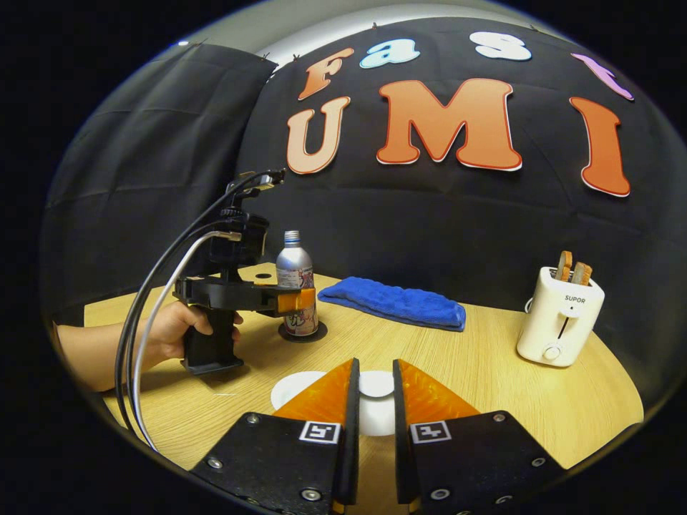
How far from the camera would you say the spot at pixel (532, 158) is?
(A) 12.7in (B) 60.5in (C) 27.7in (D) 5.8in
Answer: A
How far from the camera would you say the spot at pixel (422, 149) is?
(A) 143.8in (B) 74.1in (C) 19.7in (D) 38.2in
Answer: C
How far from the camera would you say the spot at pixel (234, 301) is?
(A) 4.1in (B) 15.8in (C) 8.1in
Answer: C
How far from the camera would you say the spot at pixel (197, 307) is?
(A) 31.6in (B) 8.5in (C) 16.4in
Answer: B
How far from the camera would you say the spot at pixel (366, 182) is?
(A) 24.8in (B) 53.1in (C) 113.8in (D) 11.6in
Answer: A
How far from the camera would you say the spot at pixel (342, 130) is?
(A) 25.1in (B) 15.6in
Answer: A
